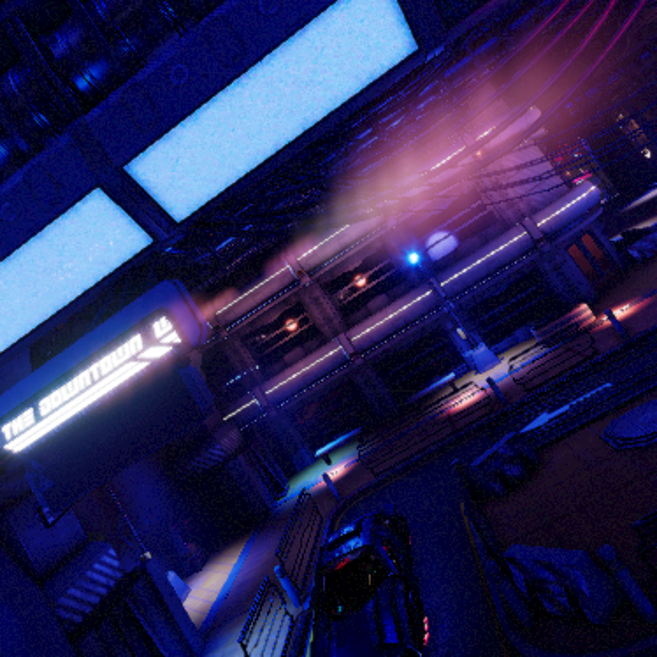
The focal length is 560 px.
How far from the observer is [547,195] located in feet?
89.9

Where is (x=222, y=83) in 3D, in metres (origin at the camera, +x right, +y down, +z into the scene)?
(-1.52, -3.48, 7.58)

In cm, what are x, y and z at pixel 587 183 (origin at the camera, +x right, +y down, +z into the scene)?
(1185, -690, 2782)

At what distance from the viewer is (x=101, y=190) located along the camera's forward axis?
8.08 m

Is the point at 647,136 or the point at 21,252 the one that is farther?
the point at 647,136

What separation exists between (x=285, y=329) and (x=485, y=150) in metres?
12.8

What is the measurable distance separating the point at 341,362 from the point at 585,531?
17.2m

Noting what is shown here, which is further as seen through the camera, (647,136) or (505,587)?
(647,136)

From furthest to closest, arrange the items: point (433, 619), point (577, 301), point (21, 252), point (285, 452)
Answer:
point (285, 452), point (577, 301), point (433, 619), point (21, 252)

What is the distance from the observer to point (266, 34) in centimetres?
744

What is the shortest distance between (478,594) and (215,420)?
56.2 feet

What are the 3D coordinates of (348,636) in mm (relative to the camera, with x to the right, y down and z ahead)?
(256, 5338, 10428)

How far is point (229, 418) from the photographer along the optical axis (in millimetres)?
28597

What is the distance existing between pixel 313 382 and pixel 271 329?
11.5 ft

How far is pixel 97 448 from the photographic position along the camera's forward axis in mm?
6774

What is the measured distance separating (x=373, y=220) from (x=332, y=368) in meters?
7.39

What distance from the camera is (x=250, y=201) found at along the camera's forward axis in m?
8.98

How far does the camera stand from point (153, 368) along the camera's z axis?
21.8 feet

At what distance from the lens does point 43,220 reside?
8040 mm

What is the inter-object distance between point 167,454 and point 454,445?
1395cm

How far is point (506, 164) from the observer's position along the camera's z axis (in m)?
27.1

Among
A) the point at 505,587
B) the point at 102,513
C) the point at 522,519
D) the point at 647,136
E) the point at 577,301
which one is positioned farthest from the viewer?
the point at 647,136

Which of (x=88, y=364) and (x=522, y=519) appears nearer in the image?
(x=88, y=364)
